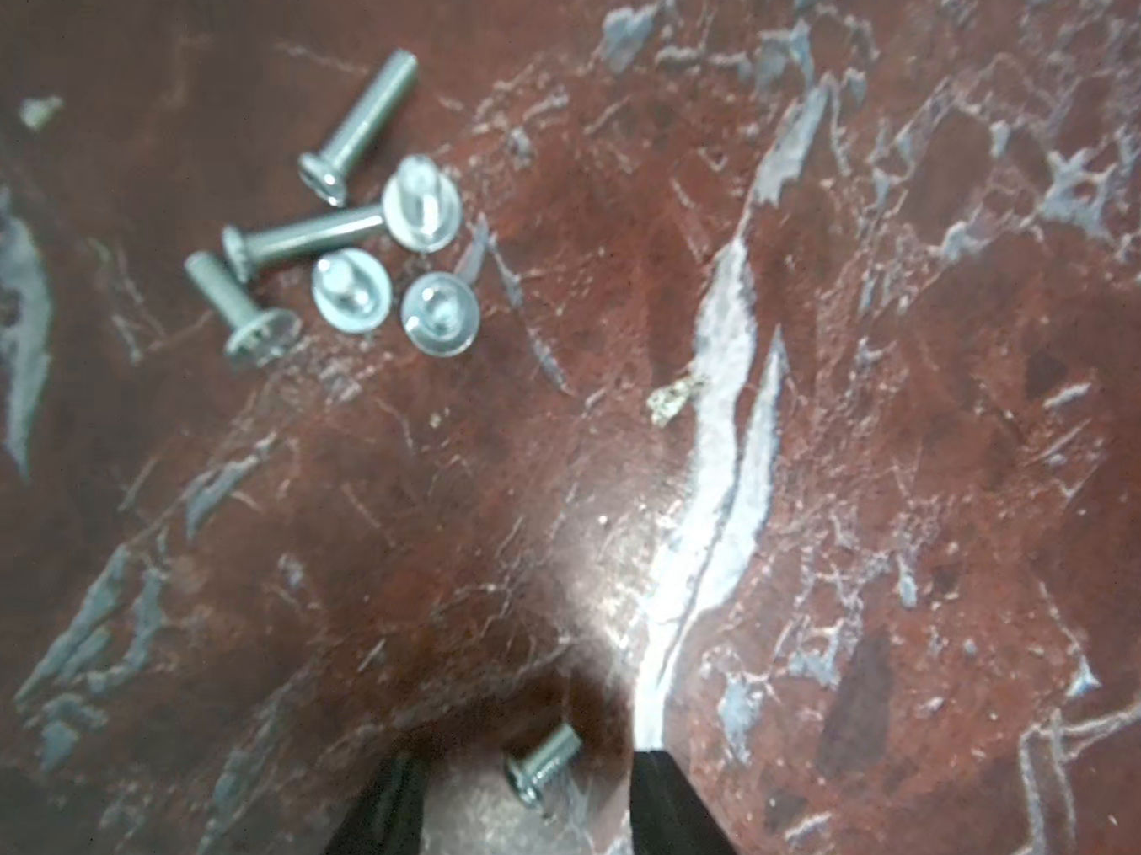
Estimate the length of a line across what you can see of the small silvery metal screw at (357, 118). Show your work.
Physical span ≈ 2.3 cm
Edge pixels: (315, 193), (397, 49)
Span in the image = √((397 - 315)² + (193 - 49)²) = 166 px
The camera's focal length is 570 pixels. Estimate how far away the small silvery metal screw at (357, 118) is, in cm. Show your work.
Depth = focal length · physical span / span in the image = 570 · 2.3 / 166 = 7.9 cm
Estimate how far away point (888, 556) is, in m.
0.107
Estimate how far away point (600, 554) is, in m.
0.099
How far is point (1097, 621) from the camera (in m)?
0.116
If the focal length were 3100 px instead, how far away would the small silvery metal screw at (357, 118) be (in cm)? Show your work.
Depth = focal length · physical span / span in the image = 3100 · 2.3 / 166 = 43.0 cm
